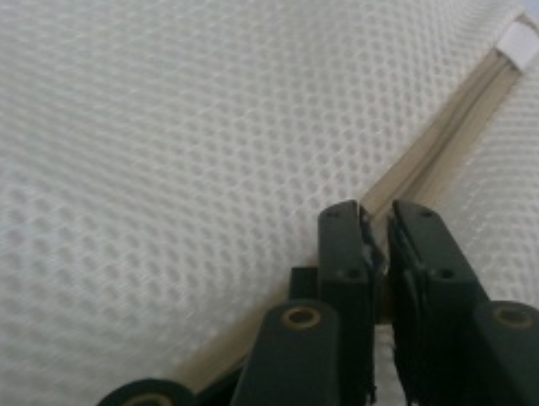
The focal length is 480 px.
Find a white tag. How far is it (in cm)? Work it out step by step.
Position in the image: (526, 44)
Edges: (507, 31), (534, 56)
Apparent size = √((534 − 507)² + (56 − 31)²) = 37 px
Actual size ≈ 1.3 cm
Depth = focal length × actual size / apparent size = 480 × 1.3 / 37 = 16.9 cm
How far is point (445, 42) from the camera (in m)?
0.153
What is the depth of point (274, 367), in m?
0.059
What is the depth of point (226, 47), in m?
0.127
